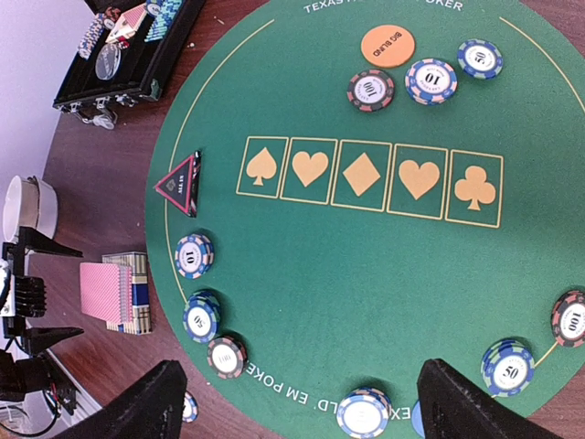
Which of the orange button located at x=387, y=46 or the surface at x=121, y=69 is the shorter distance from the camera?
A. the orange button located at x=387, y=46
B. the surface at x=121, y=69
A
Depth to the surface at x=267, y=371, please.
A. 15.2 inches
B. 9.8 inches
B
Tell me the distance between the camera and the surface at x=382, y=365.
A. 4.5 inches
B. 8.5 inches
B
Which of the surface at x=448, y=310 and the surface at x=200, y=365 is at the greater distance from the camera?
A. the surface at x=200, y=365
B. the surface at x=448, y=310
A
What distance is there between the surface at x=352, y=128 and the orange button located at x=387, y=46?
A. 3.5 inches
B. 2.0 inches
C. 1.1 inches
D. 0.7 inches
A
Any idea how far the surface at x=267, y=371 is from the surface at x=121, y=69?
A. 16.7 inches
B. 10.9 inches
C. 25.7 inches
A
